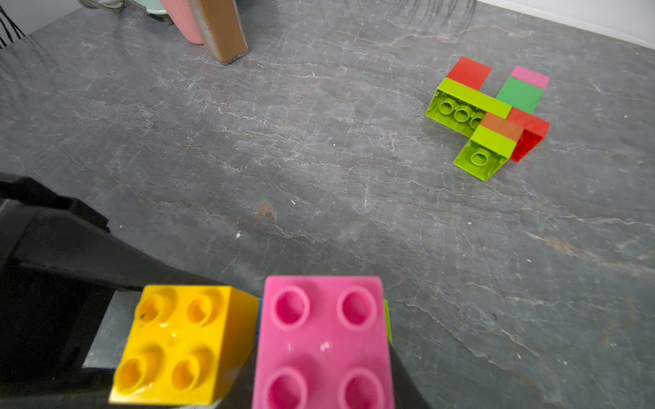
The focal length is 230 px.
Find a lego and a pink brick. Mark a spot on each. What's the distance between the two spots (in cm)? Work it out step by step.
Lego: at (535, 126), depth ≈ 19.3 cm
Pink brick: at (324, 365), depth ≈ 5.2 cm
Gap across the image ≈ 20.5 cm
Depth gap = 19.3 - 5.2 = 14.1 cm
Total distance = √(gap across the image² + depth gap²) = √(20.5² + 14.1²) = 24.9 cm
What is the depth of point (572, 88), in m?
0.258
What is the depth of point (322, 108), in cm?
25.5
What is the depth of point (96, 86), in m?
0.283
